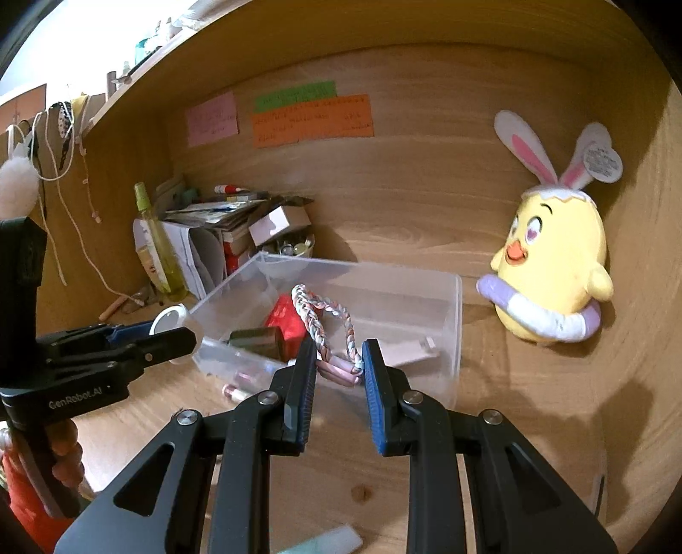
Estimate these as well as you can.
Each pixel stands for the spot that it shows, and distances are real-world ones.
Distance (the spot at (344, 372), the spot at (404, 77)) = 355 mm
Distance (the spot at (413, 120), the spot at (313, 208)) = 214 mm
the spot at (388, 323) distance from viewpoint = 319 mm
spatial distance the spot at (354, 369) to the spot at (388, 323) = 206 mm
depth to the spot at (354, 369) = 122 mm
the spot at (344, 372) vs the spot at (413, 120) closest = the spot at (344, 372)
extra depth of the spot at (313, 208) over the spot at (404, 77) = 163 mm
